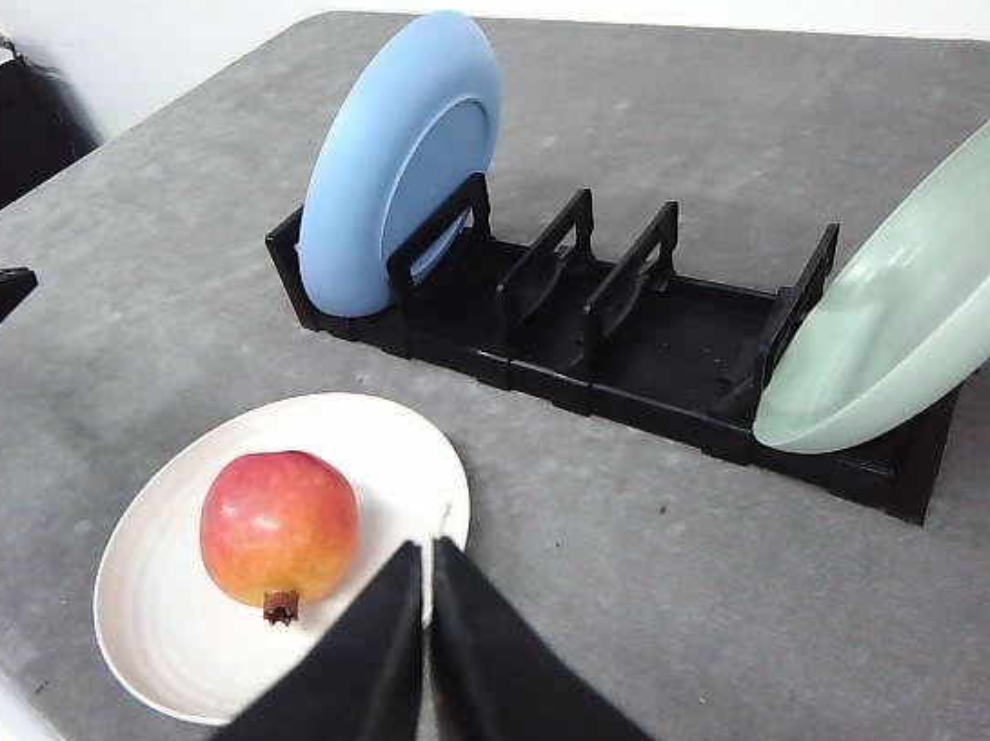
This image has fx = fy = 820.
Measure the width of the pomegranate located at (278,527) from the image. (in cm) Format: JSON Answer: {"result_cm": 7.9}
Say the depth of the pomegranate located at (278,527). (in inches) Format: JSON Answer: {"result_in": 14.9}
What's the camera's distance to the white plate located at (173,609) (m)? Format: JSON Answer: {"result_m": 0.426}
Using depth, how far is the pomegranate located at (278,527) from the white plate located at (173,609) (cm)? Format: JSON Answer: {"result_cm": 9.5}
